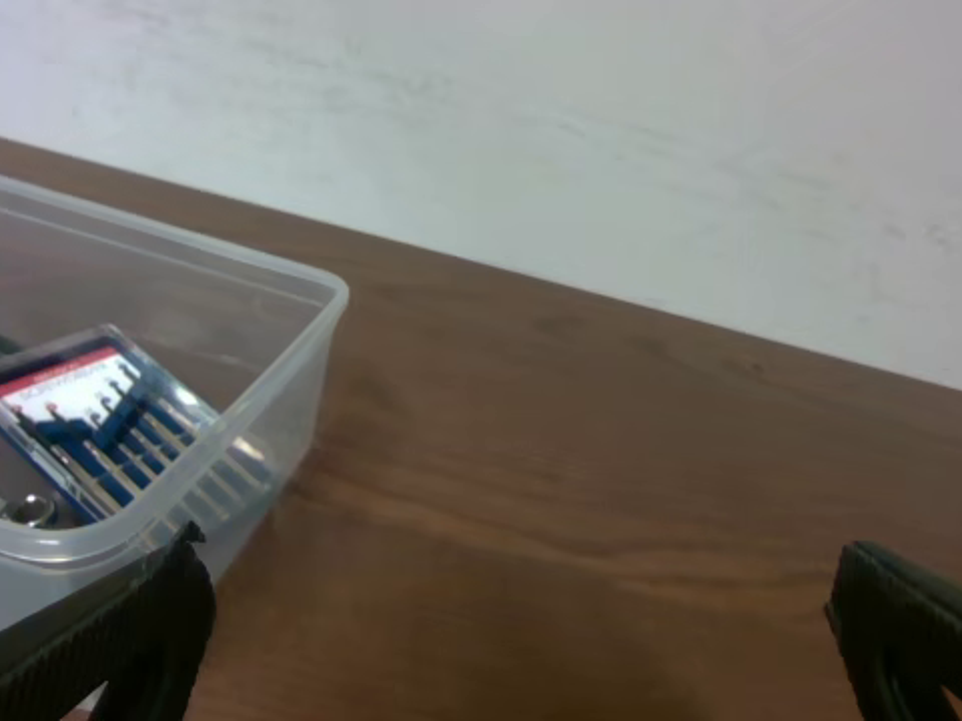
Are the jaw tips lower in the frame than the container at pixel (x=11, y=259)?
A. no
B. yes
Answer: B
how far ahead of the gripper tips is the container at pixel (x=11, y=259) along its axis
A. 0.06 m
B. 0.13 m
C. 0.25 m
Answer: C
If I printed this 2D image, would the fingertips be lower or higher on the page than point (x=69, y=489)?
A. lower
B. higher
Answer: A
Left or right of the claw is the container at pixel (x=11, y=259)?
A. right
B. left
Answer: B
